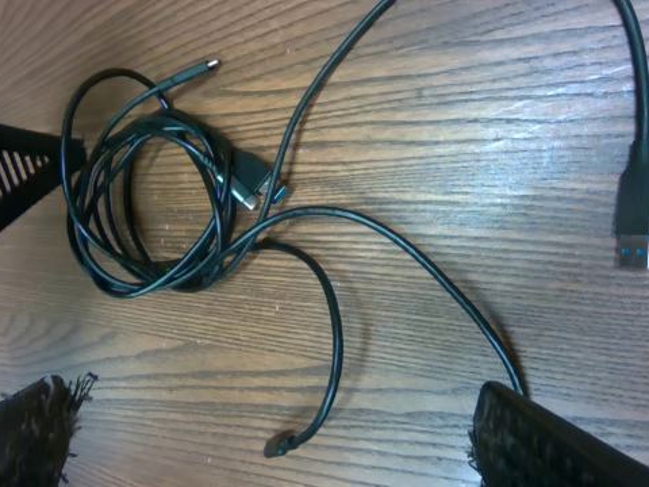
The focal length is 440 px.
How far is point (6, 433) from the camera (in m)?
0.070
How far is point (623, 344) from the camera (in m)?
0.181
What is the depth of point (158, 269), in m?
0.295
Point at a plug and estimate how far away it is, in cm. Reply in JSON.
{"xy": [638, 203], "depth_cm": 17.1}
